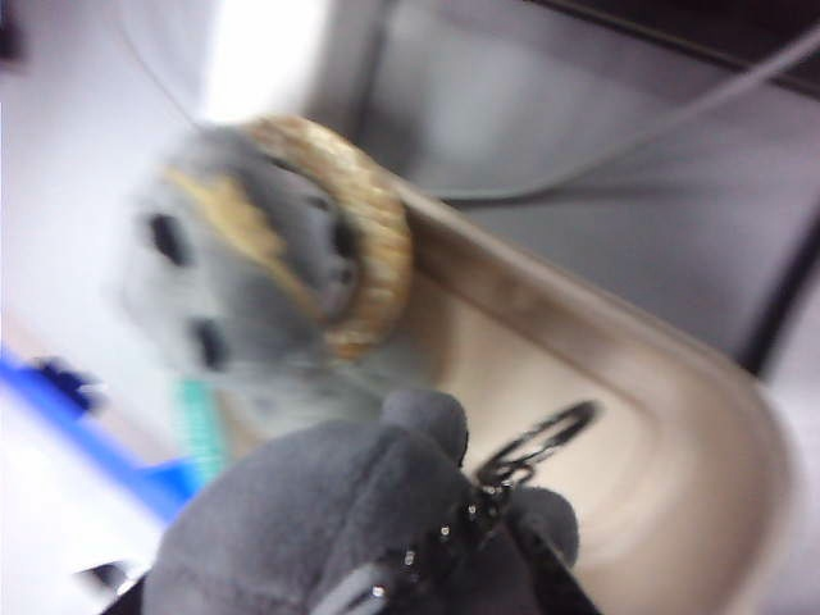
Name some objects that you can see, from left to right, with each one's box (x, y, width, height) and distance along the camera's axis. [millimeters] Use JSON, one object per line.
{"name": "blue plastic object", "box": [0, 347, 197, 176], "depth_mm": 285}
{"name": "gray plush toy", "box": [108, 391, 489, 224], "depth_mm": 76}
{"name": "gray cable", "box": [109, 0, 91, 129], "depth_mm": 258}
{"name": "gray plush toy", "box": [122, 118, 305, 321], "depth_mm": 135}
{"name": "teal plastic object", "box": [177, 379, 52, 108], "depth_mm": 153}
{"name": "beige plastic tray", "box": [396, 181, 396, 434], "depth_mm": 177}
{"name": "gray cable", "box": [430, 22, 390, 186], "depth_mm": 135}

